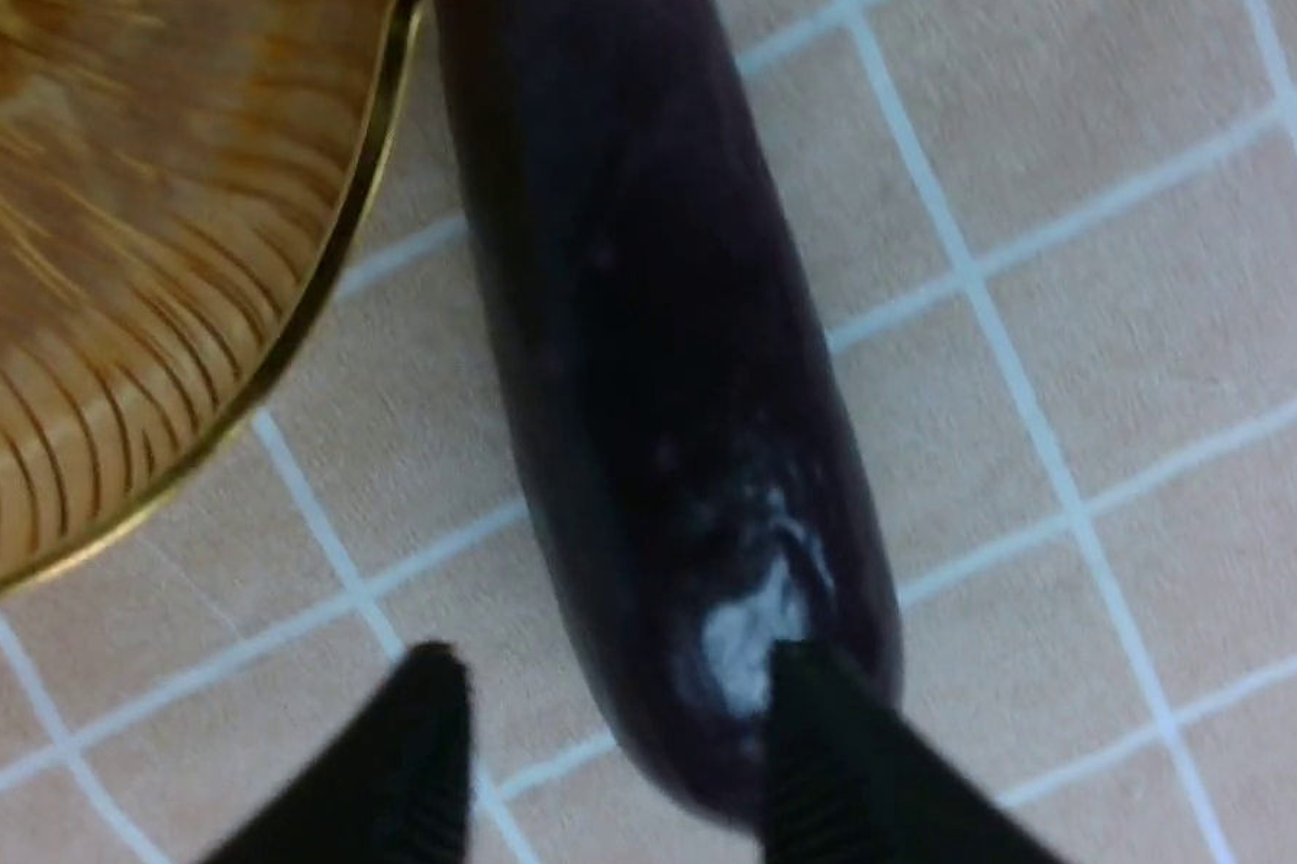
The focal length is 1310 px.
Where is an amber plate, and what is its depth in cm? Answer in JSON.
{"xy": [35, 79], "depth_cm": 16.1}
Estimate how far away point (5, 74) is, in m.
0.161
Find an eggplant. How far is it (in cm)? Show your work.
Position in the image: (680, 422)
Endpoints: (500, 387), (810, 296)
Span in the image = sqrt((810 - 500)**2 + (387 - 296)**2) = 323 px
Actual span ~ 3.9 cm
Depth = focal length * actual span / span in the image = 1310 * 3.9 / 323 = 15.8 cm
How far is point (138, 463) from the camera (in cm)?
14.1
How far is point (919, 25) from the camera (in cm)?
17.0
